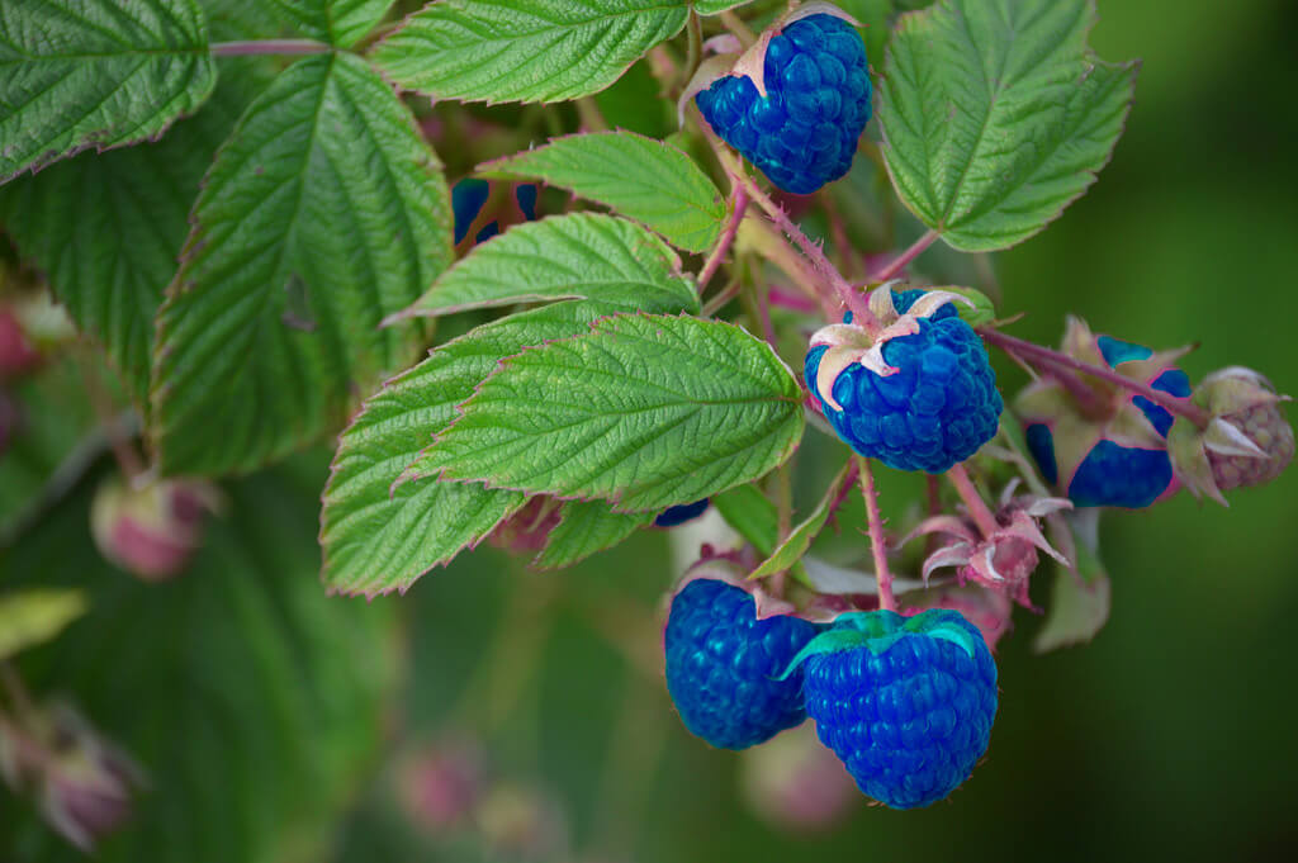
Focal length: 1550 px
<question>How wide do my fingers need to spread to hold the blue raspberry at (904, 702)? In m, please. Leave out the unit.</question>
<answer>0.018</answer>
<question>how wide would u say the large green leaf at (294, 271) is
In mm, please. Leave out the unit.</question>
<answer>28</answer>
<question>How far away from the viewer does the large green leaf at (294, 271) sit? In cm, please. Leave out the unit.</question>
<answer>18.1</answer>
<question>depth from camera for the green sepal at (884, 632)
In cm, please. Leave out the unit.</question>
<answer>15.4</answer>
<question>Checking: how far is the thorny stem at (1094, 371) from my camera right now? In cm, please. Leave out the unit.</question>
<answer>16.1</answer>
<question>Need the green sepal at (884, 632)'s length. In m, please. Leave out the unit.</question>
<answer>0.018</answer>
